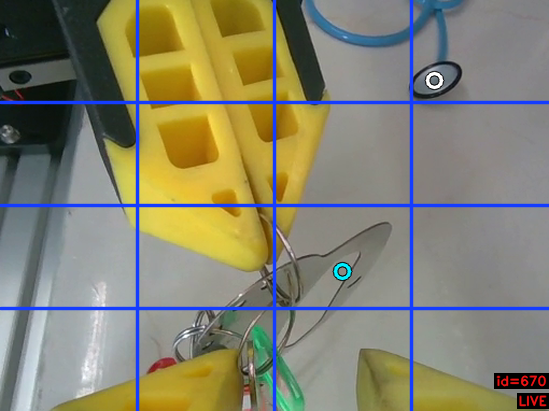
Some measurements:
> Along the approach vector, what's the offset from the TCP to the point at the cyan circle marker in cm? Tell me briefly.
Looks like 17 centimetres.
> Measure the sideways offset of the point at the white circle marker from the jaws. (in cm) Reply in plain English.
For the point at the white circle marker: 12 centimetres to the right.
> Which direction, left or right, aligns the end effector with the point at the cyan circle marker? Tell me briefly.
The point at the cyan circle marker? right.
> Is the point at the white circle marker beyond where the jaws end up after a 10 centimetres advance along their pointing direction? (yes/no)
Yes
